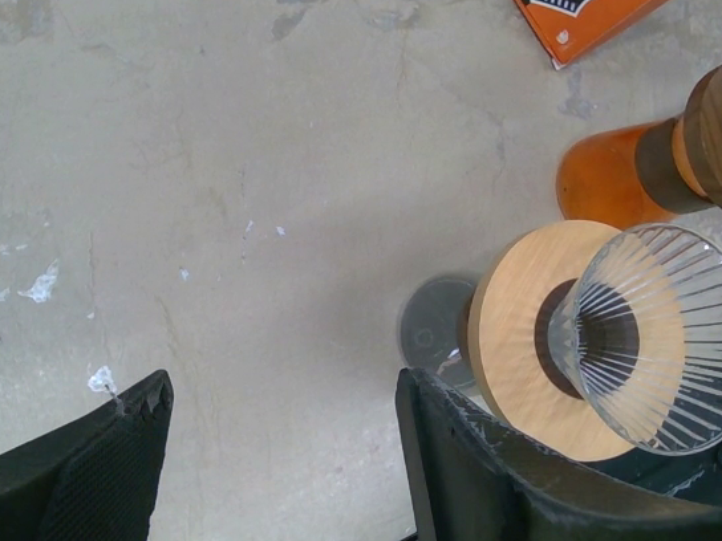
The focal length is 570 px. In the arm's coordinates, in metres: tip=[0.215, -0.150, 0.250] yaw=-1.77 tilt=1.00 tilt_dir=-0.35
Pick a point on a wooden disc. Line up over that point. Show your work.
Wooden disc: at (546, 259)
Going straight down, the gripper lands at: (229, 374)
Error right in the image: about 0.143 m
Error up in the image: about 0.056 m
Image right, in the arm's axes = (cos(yaw), sin(yaw)) = (cos(-1.77), sin(-1.77)) = (-0.198, -0.980)
Image up, in the arm's axes = (-sin(yaw), cos(yaw)) = (0.980, -0.198)
Move = error right * image right + error up * image up = 0.143 * (-0.198, -0.980) + 0.056 * (0.980, -0.198) = (0.027, -0.151) m
Target = tip + move = (0.215, -0.150) + (0.027, -0.151) = (0.242, -0.301) m
Distance to move = sqrt(0.027^2 + (-0.151)^2) = 0.153 m
Lined up already (within 0.02 m)? 0.153 >= 0.02, so no
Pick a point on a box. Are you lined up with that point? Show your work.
Box: at (580, 0)
Going straight down, the gripper lands at: (229, 374)
Error right in the image: about 0.245 m
Error up in the image: about 0.273 m
Image right, in the arm's axes = (cos(yaw), sin(yaw)) = (cos(-1.77), sin(-1.77)) = (-0.198, -0.980)
Image up, in the arm's axes = (-sin(yaw), cos(yaw)) = (0.980, -0.198)
Move = error right * image right + error up * image up = 0.245 * (-0.198, -0.980) + 0.273 * (0.980, -0.198) = (0.219, -0.294) m
Target = tip + move = (0.215, -0.150) + (0.219, -0.294) = (0.434, -0.444) m
Distance to move = sqrt(0.219^2 + (-0.294)^2) = 0.367 m
Lined up (within 0.02 m)? 0.367 >= 0.02, so no
